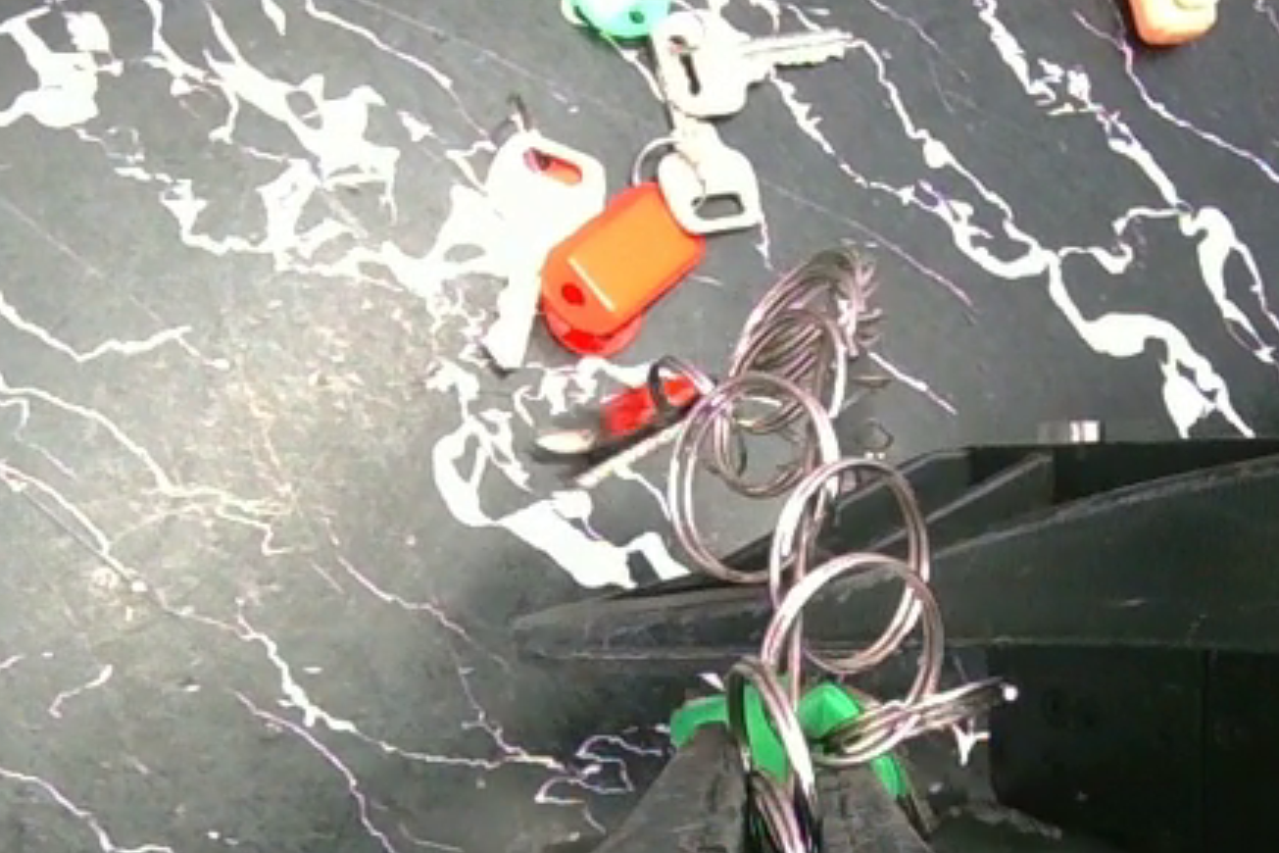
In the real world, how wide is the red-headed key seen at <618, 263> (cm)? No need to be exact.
2
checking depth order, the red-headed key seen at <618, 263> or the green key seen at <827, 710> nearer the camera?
green key
